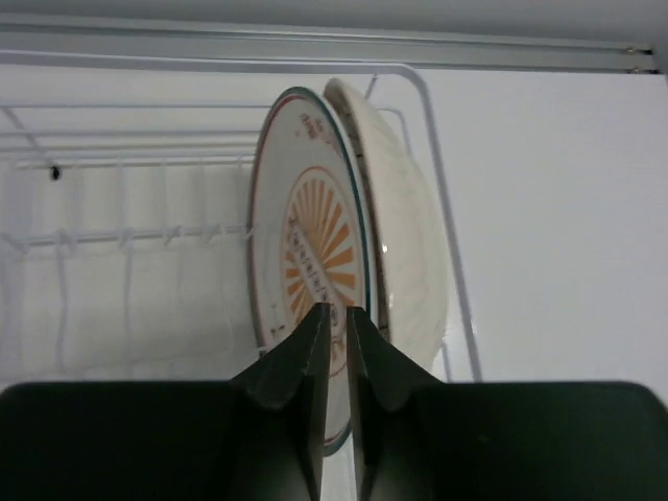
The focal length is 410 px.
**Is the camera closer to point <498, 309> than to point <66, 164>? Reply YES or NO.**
NO

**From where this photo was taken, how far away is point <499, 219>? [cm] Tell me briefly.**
Point <499, 219> sits about 40.7 cm away.

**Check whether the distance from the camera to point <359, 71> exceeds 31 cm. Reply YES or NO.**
YES

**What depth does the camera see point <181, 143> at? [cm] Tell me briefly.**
Close to 35.1 cm.

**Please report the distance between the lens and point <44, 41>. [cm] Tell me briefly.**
That's 34.9 cm.

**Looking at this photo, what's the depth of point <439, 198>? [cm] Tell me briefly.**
39.8 cm, roughly.

